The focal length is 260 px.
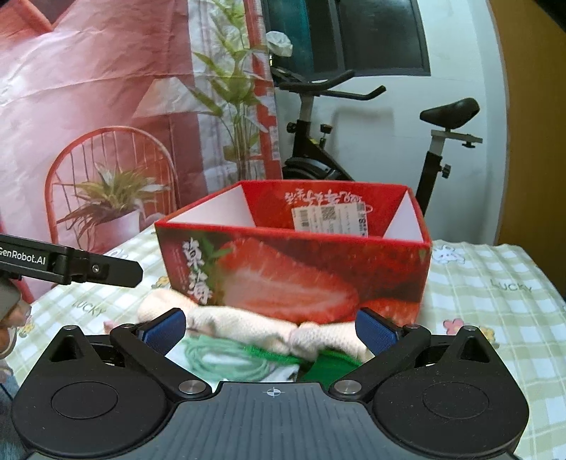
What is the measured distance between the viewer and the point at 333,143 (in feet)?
4.33

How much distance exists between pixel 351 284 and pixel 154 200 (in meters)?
0.67

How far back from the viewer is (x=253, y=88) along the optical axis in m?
0.90

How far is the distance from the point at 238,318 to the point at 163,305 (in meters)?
0.11

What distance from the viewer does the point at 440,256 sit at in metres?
0.41

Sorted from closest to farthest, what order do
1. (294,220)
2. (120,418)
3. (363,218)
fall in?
(120,418) → (363,218) → (294,220)

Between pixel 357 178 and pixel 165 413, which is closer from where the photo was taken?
pixel 165 413

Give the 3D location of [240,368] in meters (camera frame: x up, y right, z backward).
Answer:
(-0.116, -0.029, -0.233)

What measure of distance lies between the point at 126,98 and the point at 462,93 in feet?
4.26

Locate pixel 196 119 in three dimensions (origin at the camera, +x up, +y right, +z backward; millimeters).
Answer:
(413, -241, -759)

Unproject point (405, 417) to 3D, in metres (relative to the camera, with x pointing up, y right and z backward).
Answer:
(-0.035, 0.028, -0.041)

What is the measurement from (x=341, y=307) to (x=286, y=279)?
0.06 meters

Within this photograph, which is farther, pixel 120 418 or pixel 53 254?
pixel 53 254

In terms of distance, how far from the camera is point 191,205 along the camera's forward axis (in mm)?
370

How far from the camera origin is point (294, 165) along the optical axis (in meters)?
1.17

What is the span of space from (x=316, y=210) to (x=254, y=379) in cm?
30.5

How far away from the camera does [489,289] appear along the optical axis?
29.6 centimetres

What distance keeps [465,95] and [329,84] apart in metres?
0.69

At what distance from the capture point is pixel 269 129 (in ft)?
3.33

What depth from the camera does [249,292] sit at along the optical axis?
11.14 inches

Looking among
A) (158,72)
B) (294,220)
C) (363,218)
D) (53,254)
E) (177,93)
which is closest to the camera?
(53,254)

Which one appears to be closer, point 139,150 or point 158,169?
point 139,150

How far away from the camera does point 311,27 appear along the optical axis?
1.23 meters
